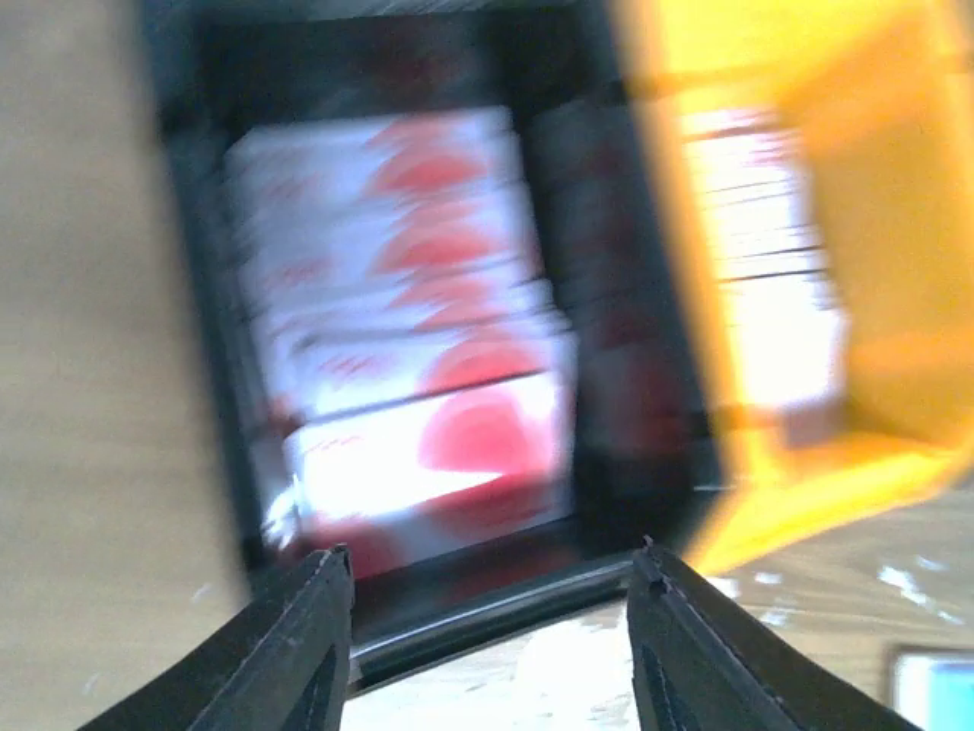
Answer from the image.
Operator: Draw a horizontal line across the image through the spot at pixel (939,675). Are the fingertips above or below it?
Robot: above
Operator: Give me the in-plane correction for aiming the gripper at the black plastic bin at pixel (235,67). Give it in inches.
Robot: 2.9 in left and 3.1 in up
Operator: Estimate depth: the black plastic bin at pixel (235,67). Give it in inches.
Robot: 6.7 in
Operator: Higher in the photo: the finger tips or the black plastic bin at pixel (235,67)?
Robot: the black plastic bin at pixel (235,67)
